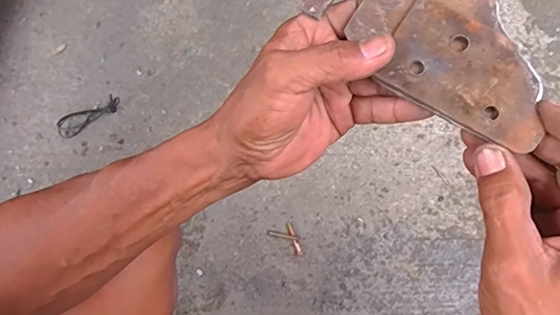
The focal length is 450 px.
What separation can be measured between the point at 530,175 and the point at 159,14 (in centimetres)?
75.6

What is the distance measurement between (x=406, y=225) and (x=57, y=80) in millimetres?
658

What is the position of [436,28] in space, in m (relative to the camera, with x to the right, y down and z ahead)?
(0.089, -0.073, 0.249)

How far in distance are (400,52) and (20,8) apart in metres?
0.864

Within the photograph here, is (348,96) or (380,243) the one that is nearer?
(348,96)

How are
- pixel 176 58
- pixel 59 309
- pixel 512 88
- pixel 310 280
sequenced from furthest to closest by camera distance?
1. pixel 176 58
2. pixel 310 280
3. pixel 59 309
4. pixel 512 88

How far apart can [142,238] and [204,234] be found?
413 mm

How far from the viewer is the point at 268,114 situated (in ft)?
0.820

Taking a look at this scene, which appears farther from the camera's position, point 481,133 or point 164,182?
point 164,182

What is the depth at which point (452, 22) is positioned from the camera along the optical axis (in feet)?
0.812

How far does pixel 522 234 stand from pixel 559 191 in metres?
0.045

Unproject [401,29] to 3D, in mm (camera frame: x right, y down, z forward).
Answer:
(70, -74, 254)

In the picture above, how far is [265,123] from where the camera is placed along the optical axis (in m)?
0.253

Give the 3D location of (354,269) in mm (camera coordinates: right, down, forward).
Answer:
(114, 172, 688)

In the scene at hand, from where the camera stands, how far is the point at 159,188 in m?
0.297

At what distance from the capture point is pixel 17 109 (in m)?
0.812

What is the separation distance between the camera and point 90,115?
785 mm

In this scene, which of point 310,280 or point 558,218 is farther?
point 310,280

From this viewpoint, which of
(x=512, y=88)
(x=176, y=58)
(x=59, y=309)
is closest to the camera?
(x=512, y=88)

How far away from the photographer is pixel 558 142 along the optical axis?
233 mm

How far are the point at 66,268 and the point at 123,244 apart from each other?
1.58 inches

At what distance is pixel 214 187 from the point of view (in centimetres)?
30.0

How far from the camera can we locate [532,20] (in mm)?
778
